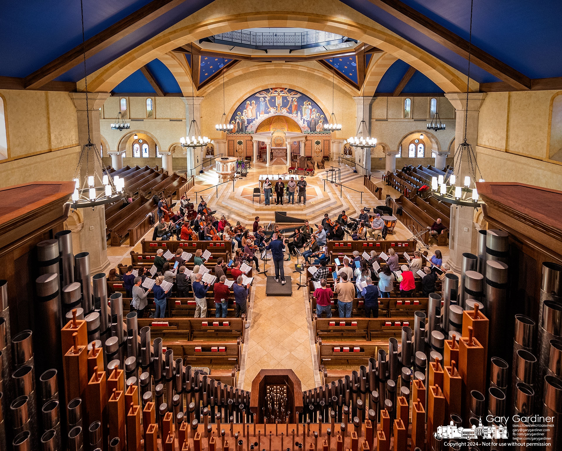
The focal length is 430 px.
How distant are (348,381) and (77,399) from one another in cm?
343

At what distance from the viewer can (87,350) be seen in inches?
152

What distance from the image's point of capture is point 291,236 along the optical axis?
14.0m

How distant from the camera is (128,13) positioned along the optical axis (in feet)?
30.6

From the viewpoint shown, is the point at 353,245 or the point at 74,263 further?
the point at 353,245

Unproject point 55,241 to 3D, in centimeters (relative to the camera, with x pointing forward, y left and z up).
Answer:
(385, 201, -15)

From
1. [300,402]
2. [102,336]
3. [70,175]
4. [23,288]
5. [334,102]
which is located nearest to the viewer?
[23,288]

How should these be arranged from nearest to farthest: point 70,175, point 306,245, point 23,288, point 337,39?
point 23,288, point 70,175, point 306,245, point 337,39

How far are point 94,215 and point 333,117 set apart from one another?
73.5 feet

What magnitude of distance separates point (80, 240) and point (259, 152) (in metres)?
22.2

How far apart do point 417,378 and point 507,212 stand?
196cm

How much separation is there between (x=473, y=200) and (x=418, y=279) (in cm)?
282

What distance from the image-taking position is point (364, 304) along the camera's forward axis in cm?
910

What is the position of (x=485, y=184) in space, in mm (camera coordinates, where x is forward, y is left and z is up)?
(4676, -2220, 447)

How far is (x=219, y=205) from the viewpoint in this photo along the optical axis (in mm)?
20109

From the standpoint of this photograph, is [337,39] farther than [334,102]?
No

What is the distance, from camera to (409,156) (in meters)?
32.6

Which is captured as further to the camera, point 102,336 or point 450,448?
point 102,336

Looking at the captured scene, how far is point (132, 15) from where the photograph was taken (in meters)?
9.41

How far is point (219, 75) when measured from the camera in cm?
2614

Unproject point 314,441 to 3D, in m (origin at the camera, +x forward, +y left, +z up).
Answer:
(4.98, -0.39, -2.49)

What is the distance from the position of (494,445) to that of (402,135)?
27.5m

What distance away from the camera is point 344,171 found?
93.9ft
